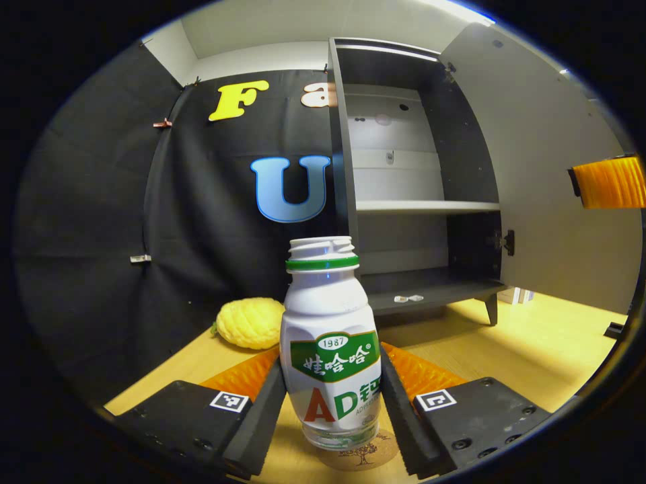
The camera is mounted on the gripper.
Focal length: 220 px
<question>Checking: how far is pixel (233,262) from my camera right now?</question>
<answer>800 mm</answer>
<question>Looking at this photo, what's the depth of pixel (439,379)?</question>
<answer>76 mm</answer>
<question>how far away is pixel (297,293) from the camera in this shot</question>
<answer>102 mm</answer>
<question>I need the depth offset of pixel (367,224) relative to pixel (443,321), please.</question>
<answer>165 mm</answer>
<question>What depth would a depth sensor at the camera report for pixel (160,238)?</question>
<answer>758 mm</answer>
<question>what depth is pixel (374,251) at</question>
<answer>638 mm</answer>
